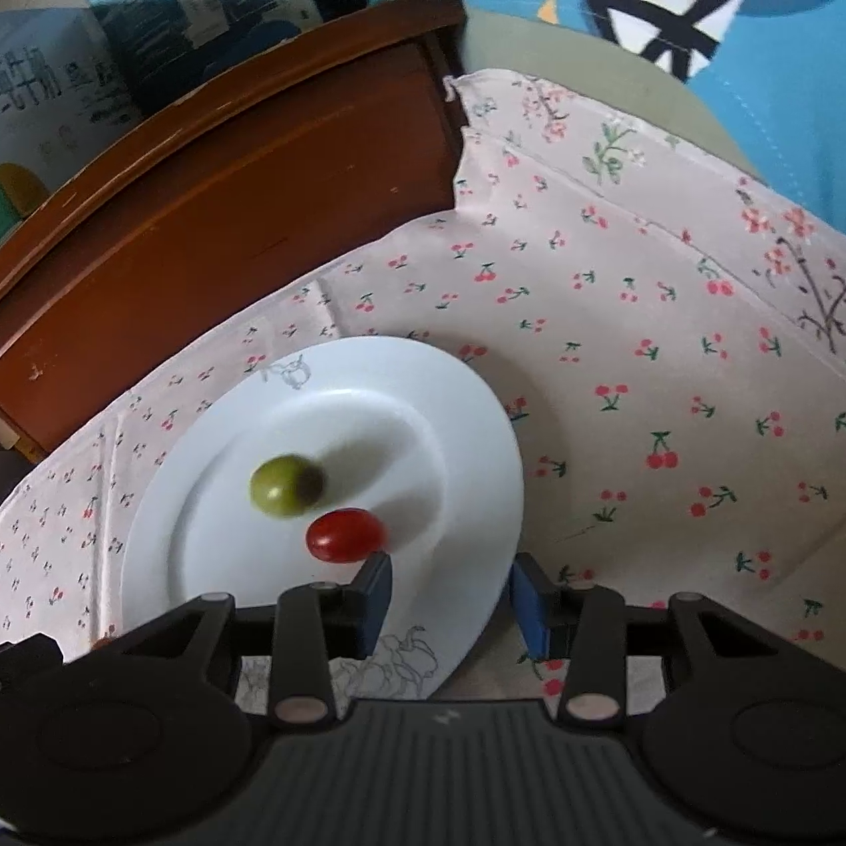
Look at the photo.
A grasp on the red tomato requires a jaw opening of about 0.8 inches.
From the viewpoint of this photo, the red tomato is 7.1 inches away.
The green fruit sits 7.9 inches from the camera.
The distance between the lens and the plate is 8.3 inches.
